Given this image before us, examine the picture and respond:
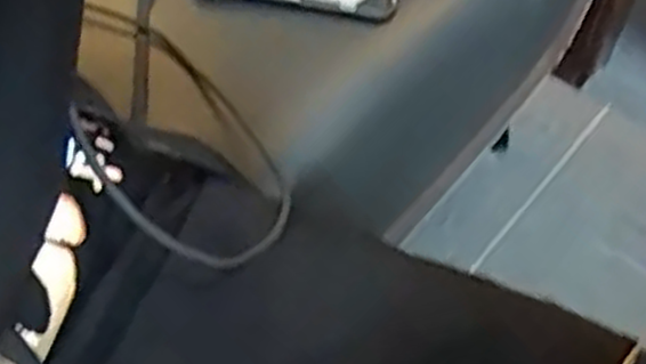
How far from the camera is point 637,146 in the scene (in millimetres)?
1136

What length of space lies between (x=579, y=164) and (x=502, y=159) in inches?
3.77

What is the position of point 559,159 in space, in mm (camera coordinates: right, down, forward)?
(299, -29, 1131)

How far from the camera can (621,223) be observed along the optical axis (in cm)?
110.5

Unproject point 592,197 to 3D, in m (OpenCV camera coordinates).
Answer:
(0.337, 0.020, 1.120)

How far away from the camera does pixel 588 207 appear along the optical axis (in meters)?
1.121

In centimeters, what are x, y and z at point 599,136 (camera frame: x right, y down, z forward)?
(35.3, -5.9, 114.3)

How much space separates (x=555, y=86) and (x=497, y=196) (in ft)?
0.565

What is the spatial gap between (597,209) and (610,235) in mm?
36

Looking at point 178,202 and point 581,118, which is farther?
point 581,118

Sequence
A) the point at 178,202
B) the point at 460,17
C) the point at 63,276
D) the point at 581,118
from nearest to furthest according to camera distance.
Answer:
the point at 63,276, the point at 178,202, the point at 460,17, the point at 581,118

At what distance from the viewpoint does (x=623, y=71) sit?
1250mm

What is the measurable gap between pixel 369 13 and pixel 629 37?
2.307 ft

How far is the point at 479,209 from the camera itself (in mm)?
1185

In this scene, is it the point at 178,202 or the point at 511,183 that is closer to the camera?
the point at 178,202

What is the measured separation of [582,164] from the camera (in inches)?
44.61

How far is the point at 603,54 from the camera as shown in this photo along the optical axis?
4.019ft

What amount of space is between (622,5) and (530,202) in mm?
282

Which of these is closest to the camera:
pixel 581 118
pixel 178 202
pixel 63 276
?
pixel 63 276

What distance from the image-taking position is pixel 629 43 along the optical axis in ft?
4.146

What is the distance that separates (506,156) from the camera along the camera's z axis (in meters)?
1.166

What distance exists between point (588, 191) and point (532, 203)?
0.070 meters

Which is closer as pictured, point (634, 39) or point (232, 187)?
point (232, 187)
